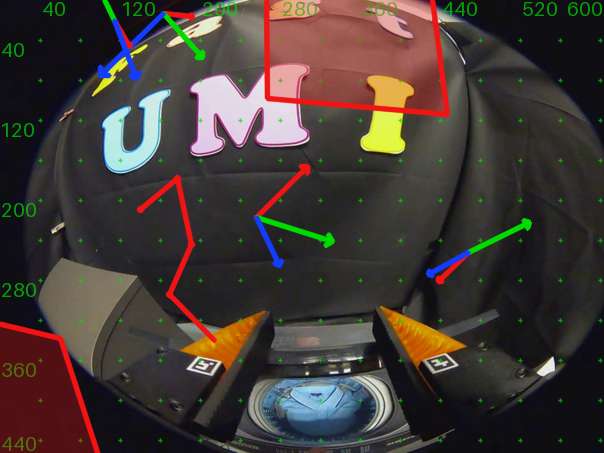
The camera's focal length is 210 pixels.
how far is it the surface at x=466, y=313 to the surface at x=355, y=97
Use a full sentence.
The distance from the surface at x=466, y=313 to the surface at x=355, y=97 is 97.0 centimeters.
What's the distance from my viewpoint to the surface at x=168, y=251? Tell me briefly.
The surface at x=168, y=251 sits 67.4 centimeters from the camera.
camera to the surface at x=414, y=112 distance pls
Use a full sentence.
Measured from the camera, the surface at x=414, y=112 is 48.9 centimeters away.
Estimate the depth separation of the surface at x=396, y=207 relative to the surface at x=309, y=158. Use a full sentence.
Measured from the camera, the surface at x=396, y=207 sits behind the surface at x=309, y=158 by 9.6 centimeters.
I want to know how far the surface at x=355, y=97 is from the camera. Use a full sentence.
The surface at x=355, y=97 lies at roughly 47.0 centimeters from the camera.
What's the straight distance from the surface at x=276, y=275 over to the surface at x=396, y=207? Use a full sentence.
The real-world distance between the surface at x=276, y=275 and the surface at x=396, y=207 is approximately 52.6 centimeters.
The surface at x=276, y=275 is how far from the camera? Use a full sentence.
Seen from the camera, the surface at x=276, y=275 lies at a depth of 76.6 centimeters.
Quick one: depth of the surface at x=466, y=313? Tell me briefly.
The depth of the surface at x=466, y=313 is 55.2 centimeters.
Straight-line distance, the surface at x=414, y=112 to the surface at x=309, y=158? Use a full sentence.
The actual distance between the surface at x=414, y=112 and the surface at x=309, y=158 is close to 38.9 centimeters.
